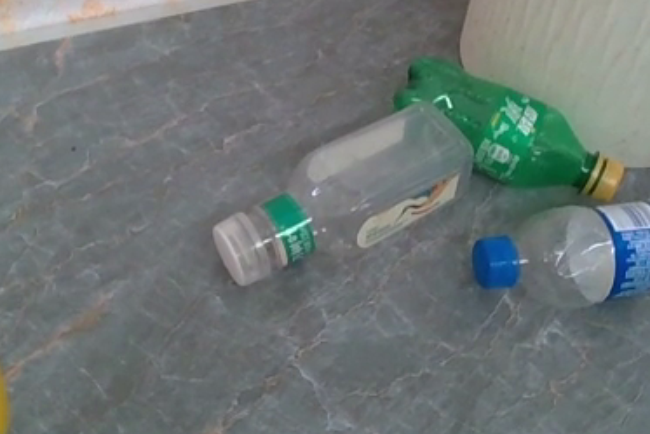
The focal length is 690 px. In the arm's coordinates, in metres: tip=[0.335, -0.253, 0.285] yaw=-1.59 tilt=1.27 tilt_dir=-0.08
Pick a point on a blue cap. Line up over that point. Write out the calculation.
Blue cap: pixel (495, 258)
Spot straight below the gripper: below the image
Gap right in the image ~ 0.130 m
Gap up in the image ~ 0.192 m
Image right, in the arm's axes = (cos(yaw), sin(yaw)) = (cos(-1.59), sin(-1.59)) = (-0.019, -1.000)
Image up, in the arm's axes = (-sin(yaw), cos(yaw)) = (1.000, -0.019)
Move = gap right * image right + gap up * image up = 0.130 * (-0.019, -1.000) + 0.192 * (1.000, -0.019) = (0.190, -0.134) m
Target = tip + move = (0.335, -0.253) + (0.190, -0.134) = (0.525, -0.387) m
Distance to move = sqrt(0.190**2 + (-0.134)**2) = 0.232 m
Lined up to begin with (within 0.02 m)? 0.232 >= 0.02, so no
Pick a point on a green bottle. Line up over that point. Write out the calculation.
Green bottle: pixel (527, 145)
Spot straight below the gripper: below the image
Gap right in the image ~ 0.163 m
Gap up in the image ~ 0.277 m
Image right, in the arm's axes = (cos(yaw), sin(yaw)) = (cos(-1.59), sin(-1.59)) = (-0.019, -1.000)
Image up, in the arm's axes = (-sin(yaw), cos(yaw)) = (1.000, -0.019)
Move = gap right * image right + gap up * image up = 0.163 * (-0.019, -1.000) + 0.277 * (1.000, -0.019) = (0.274, -0.168) m
Target = tip + move = (0.335, -0.253) + (0.274, -0.168) = (0.609, -0.421) m
Distance to move = sqrt(0.274**2 + (-0.168)**2) = 0.321 m
Lined up to begin with (within 0.02 m)? 0.321 >= 0.02, so no
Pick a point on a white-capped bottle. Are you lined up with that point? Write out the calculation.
White-capped bottle: pixel (394, 171)
Spot straight below the gripper: below the image
Gap right in the image ~ 0.070 m
Gap up in the image ~ 0.239 m
Image right, in the arm's axes = (cos(yaw), sin(yaw)) = (cos(-1.59), sin(-1.59)) = (-0.019, -1.000)
Image up, in the arm's axes = (-sin(yaw), cos(yaw)) = (1.000, -0.019)
Move = gap right * image right + gap up * image up = 0.070 * (-0.019, -1.000) + 0.239 * (1.000, -0.019) = (0.238, -0.075) m
Target = tip + move = (0.335, -0.253) + (0.238, -0.075) = (0.573, -0.328) m
Distance to move = sqrt(0.238**2 + (-0.075)**2) = 0.250 m
Lined up (within 0.02 m)? 0.250 >= 0.02, so no
